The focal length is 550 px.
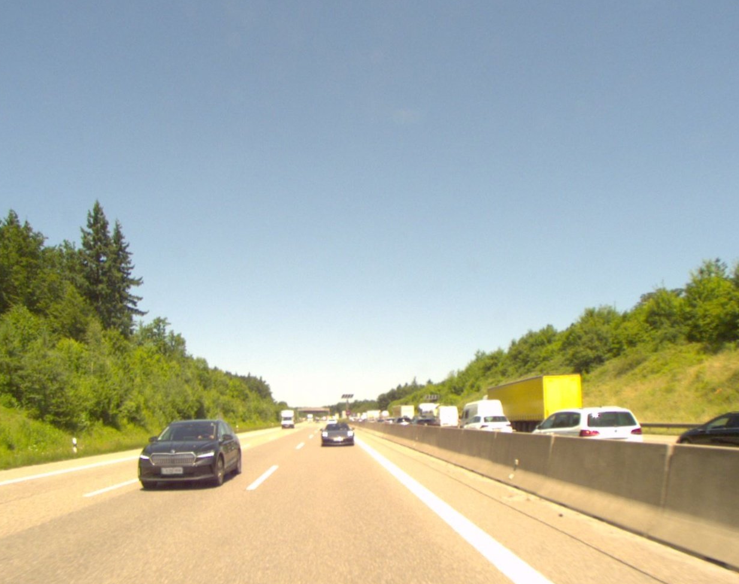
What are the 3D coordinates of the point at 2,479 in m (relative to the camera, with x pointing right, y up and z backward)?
(-11.85, -5.87, -15.76)

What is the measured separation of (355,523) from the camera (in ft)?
26.0

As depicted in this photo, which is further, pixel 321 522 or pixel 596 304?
pixel 596 304

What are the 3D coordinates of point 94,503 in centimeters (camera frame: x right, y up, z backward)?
(-591, -442, -1052)

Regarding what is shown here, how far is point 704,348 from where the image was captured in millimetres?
51982

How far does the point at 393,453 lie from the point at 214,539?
16.5 meters

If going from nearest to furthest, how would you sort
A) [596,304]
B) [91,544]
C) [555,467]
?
1. [91,544]
2. [555,467]
3. [596,304]

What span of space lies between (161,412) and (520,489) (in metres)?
47.5

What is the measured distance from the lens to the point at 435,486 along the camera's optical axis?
1211 centimetres

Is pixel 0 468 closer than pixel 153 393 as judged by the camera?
Yes

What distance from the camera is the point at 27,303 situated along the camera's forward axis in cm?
7725

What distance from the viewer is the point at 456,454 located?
55.6 feet

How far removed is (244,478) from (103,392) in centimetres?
3049

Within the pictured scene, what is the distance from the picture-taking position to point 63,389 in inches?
1341

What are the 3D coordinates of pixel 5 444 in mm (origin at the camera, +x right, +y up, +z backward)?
(-18300, -7432, -24997)

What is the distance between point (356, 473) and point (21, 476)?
11.5 m

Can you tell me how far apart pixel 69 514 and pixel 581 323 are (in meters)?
78.0

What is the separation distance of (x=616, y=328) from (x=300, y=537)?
7468 centimetres

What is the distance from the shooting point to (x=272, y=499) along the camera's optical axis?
34.4ft

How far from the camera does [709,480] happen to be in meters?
5.72

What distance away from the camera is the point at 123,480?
14.6 m

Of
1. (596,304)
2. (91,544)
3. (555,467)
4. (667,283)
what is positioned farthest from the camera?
(596,304)

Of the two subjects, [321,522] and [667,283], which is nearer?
[321,522]
